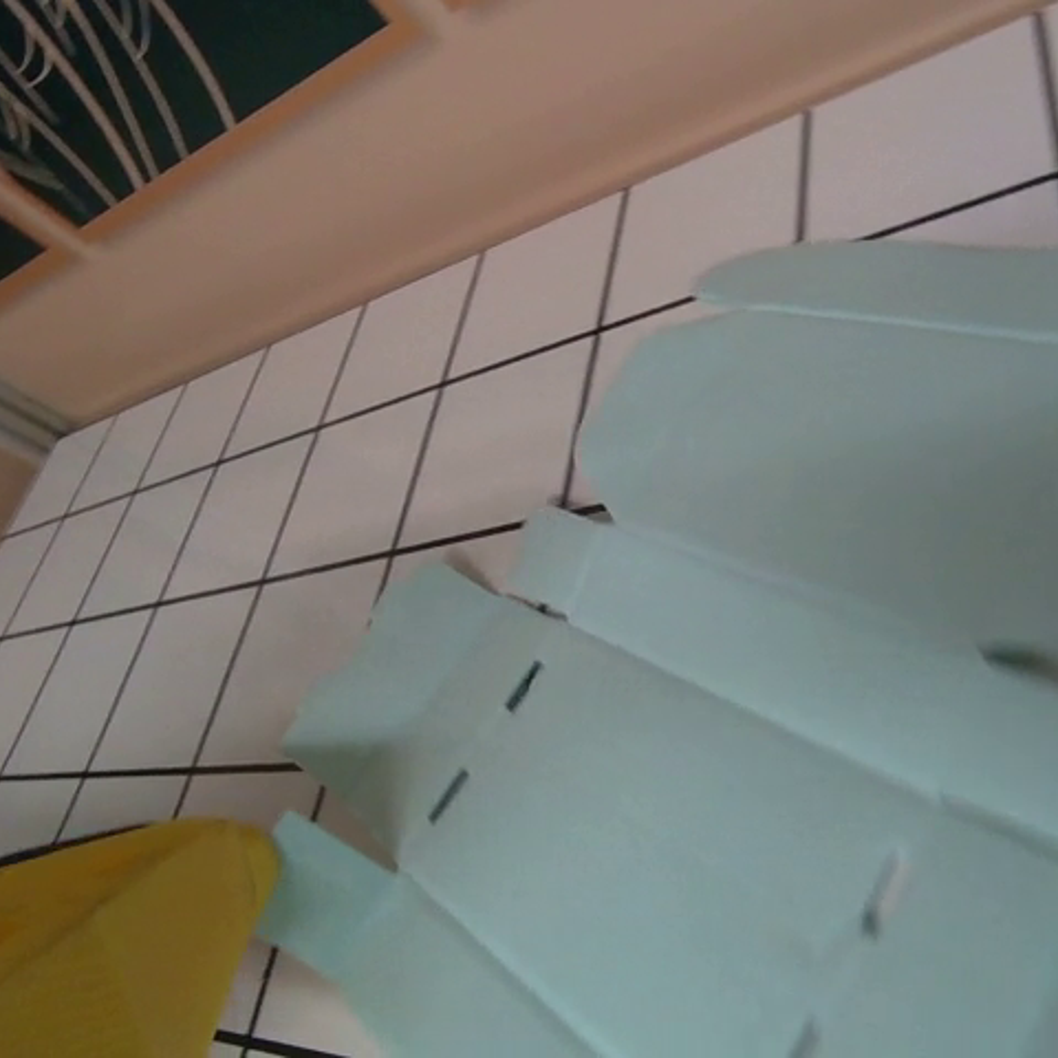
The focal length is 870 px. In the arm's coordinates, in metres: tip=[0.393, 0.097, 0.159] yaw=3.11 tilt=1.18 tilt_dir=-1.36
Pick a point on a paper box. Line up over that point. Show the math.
Paper box: pixel (829, 664)
Going straight down, the gripper lands at: (1003, 1027)
Error right in the image ≈ -0.026 m
Error up in the image ≈ 0.098 m
Image right, in the arm's axes = (cos(yaw), sin(yaw)) = (cos(3.11), sin(3.11)) = (-1.000, 0.032)
Image up, in the arm's axes = (-sin(yaw), cos(yaw)) = (-0.032, -1.000)
Move = error right * image right + error up * image up = -0.026 * (-1.000, 0.032) + 0.098 * (-0.032, -1.000) = (0.023, -0.099) m
New position = tip + move = (0.393, 0.097) + (0.023, -0.099) = (0.416, -0.002) m
Length of the move = sqrt(0.023^2 + (-0.099)^2) = 0.102 m
Lined up already (within 0.02 m)? 0.102 >= 0.02, so no
